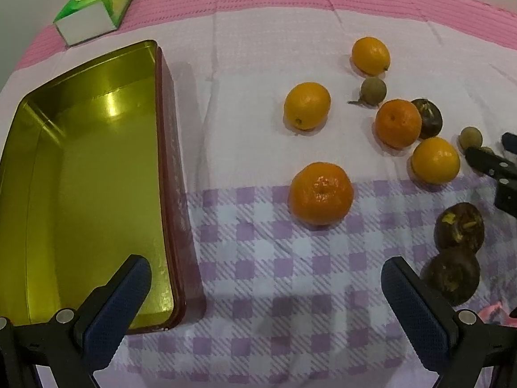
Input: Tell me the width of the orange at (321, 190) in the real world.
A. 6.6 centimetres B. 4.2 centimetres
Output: B
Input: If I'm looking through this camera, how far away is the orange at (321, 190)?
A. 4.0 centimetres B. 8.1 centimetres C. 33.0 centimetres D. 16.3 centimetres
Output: D
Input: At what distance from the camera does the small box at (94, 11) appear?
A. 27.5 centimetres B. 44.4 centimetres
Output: A
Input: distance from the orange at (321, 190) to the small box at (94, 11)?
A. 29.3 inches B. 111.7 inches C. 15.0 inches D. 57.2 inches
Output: C
